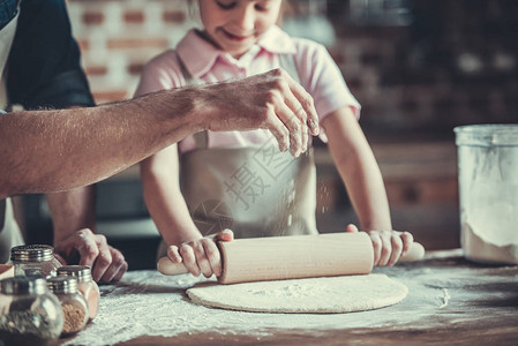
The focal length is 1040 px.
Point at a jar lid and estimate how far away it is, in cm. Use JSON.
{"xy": [32, 253], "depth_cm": 143.6}
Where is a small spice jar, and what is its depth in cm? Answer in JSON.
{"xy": [69, 303], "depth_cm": 134.4}
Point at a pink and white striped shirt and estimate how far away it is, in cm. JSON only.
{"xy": [248, 66], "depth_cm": 189.7}
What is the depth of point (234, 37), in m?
1.789
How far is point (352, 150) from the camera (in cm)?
184.3
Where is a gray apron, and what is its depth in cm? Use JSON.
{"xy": [247, 185], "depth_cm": 187.6}
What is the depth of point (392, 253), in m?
1.667
